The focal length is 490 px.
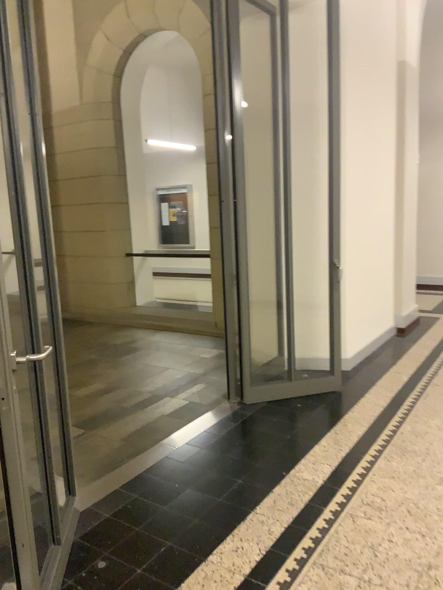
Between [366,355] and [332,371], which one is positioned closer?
[332,371]

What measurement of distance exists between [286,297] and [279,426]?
1.41m

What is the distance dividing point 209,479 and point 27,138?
1980 mm

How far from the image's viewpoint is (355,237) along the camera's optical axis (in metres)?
4.43

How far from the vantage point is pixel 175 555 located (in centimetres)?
214

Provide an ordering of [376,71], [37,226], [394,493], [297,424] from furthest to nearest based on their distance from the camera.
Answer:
[376,71], [297,424], [394,493], [37,226]

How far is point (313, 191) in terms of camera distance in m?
4.29

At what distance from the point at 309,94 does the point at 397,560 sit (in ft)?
11.5

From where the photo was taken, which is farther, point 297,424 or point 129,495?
point 297,424

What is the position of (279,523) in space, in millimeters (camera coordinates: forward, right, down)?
(2326, 278, 1113)

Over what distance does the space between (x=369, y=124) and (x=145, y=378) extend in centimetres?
312

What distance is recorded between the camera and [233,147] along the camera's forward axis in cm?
344

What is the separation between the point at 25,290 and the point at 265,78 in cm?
319

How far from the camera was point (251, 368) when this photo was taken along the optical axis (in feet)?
14.0

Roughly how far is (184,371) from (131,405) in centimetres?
87

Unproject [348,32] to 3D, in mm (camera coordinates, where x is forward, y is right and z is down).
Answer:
(4195, 1092, -2192)

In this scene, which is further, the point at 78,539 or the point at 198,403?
the point at 198,403

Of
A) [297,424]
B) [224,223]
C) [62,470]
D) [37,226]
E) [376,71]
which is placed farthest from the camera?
[376,71]

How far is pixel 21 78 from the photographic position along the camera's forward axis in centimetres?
179

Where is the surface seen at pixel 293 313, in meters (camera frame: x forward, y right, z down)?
(4.52, 0.67, 0.23)

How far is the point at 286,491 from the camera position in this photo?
2.59 m

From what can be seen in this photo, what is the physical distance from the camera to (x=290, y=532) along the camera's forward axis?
7.40 ft

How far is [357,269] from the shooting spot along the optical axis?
14.8ft
